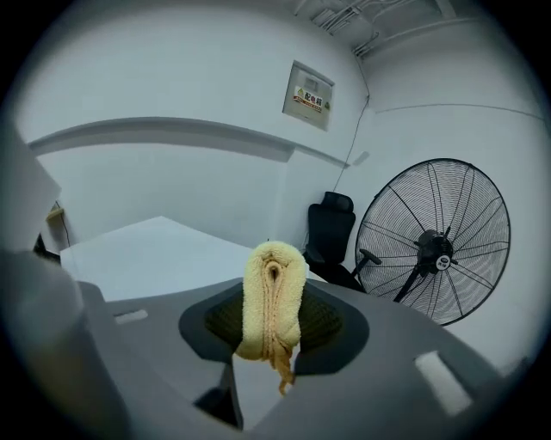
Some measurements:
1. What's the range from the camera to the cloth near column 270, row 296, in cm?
7.7 cm
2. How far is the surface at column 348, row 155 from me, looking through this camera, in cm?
115.6 cm
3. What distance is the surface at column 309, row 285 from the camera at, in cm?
7.7 cm
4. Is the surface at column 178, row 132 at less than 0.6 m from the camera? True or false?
false
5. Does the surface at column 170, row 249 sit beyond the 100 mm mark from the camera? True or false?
true
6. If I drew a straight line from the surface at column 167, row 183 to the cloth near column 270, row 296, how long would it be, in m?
1.170 m
